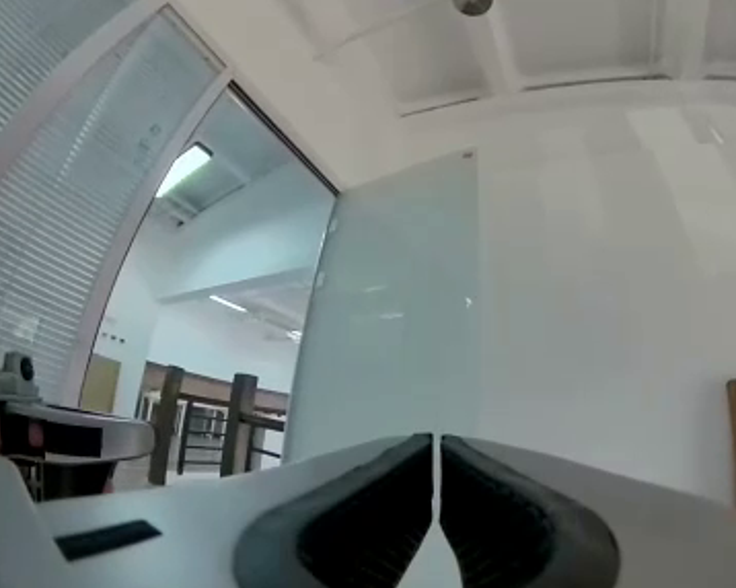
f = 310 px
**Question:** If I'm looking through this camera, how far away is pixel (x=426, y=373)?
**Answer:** Looks like 111 cm.

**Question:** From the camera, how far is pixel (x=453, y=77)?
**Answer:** Its depth is about 221 cm.

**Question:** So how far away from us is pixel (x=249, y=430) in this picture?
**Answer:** Maybe 236 cm.

